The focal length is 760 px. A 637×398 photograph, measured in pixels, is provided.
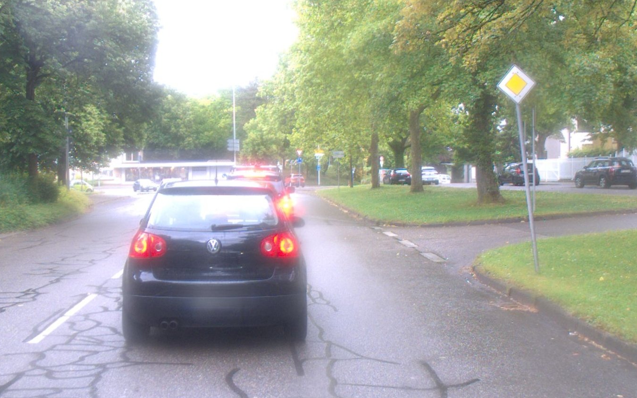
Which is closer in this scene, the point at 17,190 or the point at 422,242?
the point at 422,242

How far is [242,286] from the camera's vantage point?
6.41 meters

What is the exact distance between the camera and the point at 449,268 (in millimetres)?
13278

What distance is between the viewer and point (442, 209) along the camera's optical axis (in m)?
26.8

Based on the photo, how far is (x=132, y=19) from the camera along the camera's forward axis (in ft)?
91.5

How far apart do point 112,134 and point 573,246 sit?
4964 cm

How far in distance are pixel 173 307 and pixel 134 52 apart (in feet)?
84.6

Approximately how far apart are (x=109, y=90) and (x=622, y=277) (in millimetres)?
28250

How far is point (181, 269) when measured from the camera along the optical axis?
6.46 meters

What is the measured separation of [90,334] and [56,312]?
1.35 metres

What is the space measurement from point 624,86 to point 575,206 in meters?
4.16

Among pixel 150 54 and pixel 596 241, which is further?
pixel 150 54

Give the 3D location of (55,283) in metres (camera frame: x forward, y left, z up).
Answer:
(11.05, 3.88, -1.18)

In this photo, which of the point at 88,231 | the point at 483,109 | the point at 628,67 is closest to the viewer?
the point at 88,231

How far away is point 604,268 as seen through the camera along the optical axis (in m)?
11.6

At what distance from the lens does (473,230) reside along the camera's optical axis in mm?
19819

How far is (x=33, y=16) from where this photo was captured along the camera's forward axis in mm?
26671

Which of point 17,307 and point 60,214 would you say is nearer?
point 17,307

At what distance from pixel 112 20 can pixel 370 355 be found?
2360 centimetres

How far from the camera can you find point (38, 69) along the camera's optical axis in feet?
99.9

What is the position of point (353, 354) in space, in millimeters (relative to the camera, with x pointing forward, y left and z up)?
(6780, -303, -1311)

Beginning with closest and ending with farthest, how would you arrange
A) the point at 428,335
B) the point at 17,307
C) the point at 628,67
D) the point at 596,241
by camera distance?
the point at 428,335, the point at 17,307, the point at 596,241, the point at 628,67

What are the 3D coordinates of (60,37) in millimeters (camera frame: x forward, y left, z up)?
(28368, 9817, 5844)
